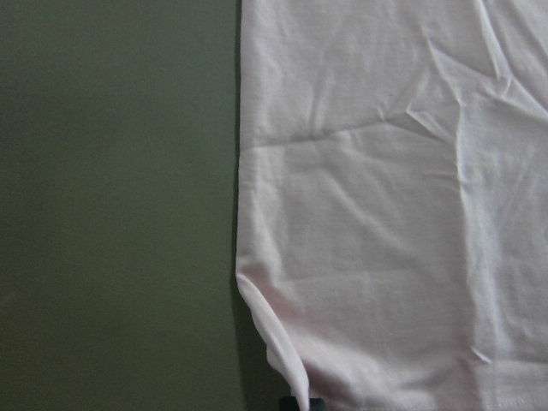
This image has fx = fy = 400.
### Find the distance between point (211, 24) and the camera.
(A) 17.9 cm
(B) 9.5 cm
(A)

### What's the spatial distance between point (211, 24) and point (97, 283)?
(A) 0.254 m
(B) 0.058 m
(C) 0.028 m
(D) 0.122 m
(D)

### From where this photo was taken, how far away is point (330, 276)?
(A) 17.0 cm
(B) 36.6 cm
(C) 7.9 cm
(A)

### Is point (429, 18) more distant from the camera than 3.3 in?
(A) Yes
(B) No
(A)

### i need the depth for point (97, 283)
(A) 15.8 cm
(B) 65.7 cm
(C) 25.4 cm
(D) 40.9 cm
(A)

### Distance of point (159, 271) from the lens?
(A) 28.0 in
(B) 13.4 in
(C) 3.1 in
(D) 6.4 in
(D)

